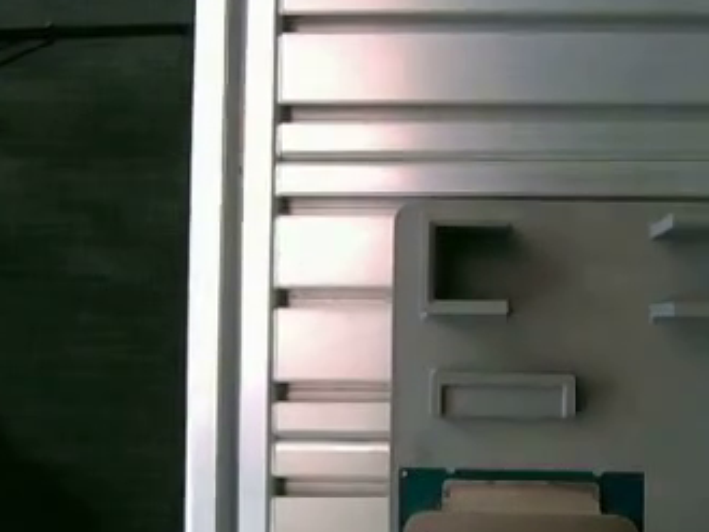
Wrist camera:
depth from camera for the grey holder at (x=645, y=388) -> 0.341 metres
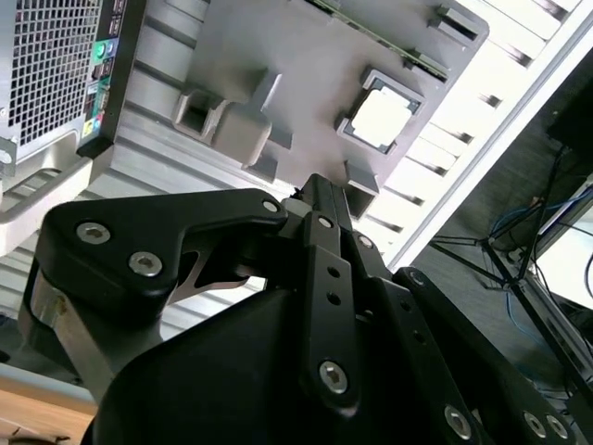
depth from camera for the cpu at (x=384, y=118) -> 0.328 metres
